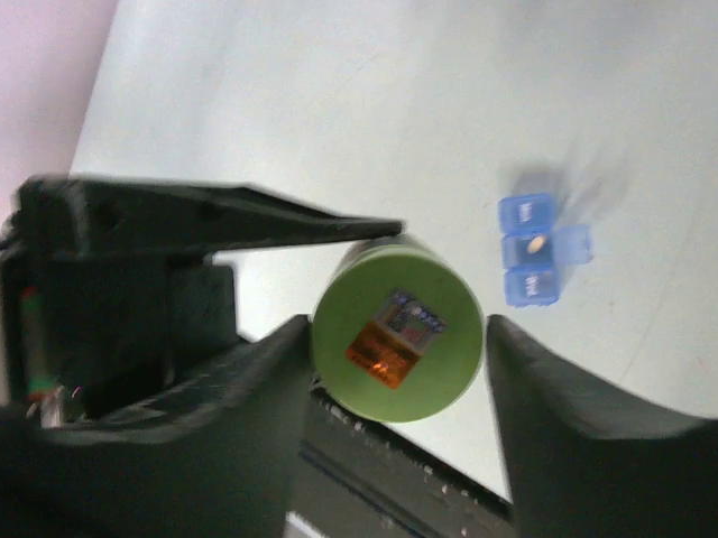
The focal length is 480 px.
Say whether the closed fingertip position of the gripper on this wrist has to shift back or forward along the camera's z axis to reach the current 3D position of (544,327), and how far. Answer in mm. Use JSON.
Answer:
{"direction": "forward", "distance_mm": 229}

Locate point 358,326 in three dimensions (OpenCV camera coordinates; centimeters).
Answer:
(0.0, 1.6, 13.3)

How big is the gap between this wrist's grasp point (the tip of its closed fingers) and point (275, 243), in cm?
5.5

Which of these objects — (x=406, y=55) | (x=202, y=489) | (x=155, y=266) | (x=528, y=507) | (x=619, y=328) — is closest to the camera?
(x=202, y=489)

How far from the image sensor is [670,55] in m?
0.336

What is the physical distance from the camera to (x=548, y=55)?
1.235 feet

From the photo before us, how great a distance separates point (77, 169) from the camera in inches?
25.24

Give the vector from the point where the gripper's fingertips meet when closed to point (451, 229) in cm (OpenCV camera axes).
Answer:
(6.8, -5.2, 26.5)

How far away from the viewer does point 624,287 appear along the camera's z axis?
1.150 ft

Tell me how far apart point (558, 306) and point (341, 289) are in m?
0.292

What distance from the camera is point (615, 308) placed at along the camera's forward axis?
1.159 feet

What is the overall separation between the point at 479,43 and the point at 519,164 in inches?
4.39

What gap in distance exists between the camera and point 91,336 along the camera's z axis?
14.9 cm

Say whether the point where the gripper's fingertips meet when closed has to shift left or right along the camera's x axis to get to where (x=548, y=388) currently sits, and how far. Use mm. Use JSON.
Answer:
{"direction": "right", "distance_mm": 22}

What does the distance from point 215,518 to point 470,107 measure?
1.310 feet

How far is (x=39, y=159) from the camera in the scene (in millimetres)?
665

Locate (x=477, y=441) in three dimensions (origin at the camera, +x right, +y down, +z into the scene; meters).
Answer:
(0.101, 0.147, 0.402)

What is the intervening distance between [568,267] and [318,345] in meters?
0.305

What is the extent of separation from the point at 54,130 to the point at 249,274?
1.212 feet

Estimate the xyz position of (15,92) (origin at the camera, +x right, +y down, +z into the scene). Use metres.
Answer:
(-0.408, -0.211, 0.609)

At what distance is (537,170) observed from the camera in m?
0.380

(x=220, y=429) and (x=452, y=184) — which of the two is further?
(x=452, y=184)

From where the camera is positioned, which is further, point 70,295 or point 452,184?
point 452,184

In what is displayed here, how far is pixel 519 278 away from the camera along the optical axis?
0.362m

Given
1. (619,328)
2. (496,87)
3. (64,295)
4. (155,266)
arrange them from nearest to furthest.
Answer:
1. (64,295)
2. (155,266)
3. (619,328)
4. (496,87)

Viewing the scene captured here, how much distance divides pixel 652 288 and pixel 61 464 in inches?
15.25

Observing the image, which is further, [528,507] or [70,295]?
[70,295]
